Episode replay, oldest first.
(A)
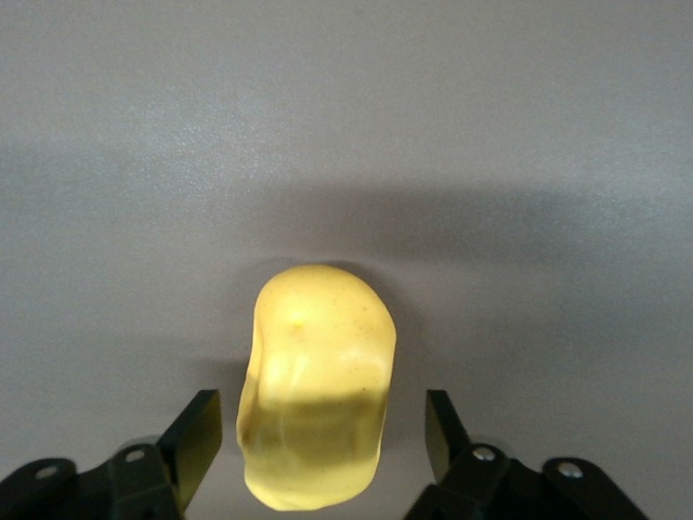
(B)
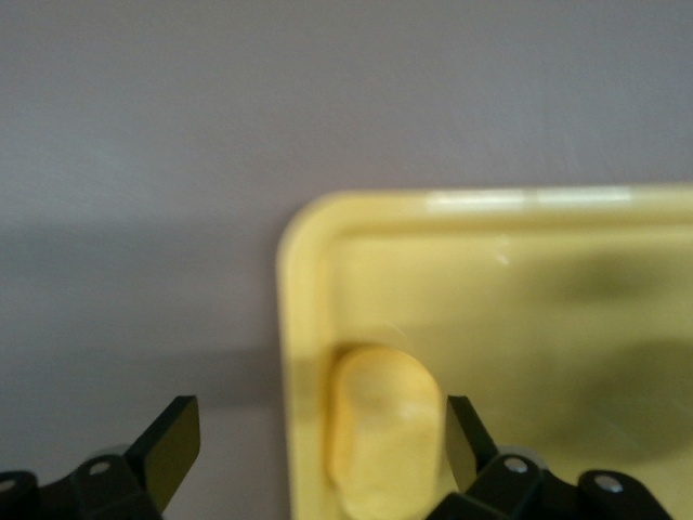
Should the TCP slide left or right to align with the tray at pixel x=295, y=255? Left for the tray at pixel x=295, y=255.
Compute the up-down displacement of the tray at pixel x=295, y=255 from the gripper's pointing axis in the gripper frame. The tray at pixel x=295, y=255 is 6.2 cm up.
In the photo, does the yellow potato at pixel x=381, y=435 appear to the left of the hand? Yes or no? no
